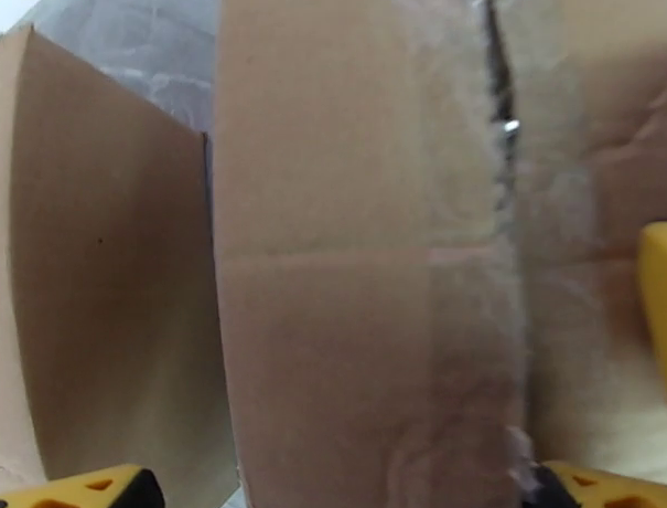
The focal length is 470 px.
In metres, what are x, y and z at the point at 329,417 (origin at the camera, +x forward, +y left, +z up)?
(0.099, 0.001, -0.036)

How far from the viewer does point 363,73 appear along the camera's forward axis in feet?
0.328

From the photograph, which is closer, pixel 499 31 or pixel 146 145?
pixel 499 31

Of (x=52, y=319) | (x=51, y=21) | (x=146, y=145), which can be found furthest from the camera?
(x=51, y=21)

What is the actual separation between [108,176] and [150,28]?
0.610ft

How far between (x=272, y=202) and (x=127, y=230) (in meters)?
0.122

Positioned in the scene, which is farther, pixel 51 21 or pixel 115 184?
pixel 51 21

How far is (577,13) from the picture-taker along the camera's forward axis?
3.60 inches

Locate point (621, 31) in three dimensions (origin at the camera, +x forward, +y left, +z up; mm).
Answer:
(89, -73, 57)

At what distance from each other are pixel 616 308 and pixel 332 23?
0.095m

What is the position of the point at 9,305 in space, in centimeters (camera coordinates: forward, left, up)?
(12.4, 10.8, -1.6)

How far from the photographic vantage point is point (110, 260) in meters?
0.180

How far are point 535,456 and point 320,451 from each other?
0.051 meters

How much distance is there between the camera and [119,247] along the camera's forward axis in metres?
0.188

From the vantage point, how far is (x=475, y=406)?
93 mm

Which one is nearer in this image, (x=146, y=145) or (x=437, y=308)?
(x=437, y=308)

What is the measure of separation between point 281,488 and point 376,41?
0.353ft

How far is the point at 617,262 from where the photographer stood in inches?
3.60

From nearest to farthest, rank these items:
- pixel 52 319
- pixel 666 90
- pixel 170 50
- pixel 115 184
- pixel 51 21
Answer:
pixel 666 90, pixel 52 319, pixel 115 184, pixel 170 50, pixel 51 21

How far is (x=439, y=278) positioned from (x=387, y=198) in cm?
2.0

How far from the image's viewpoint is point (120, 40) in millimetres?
307

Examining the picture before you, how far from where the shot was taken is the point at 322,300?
0.330 ft

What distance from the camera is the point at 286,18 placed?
0.104 metres
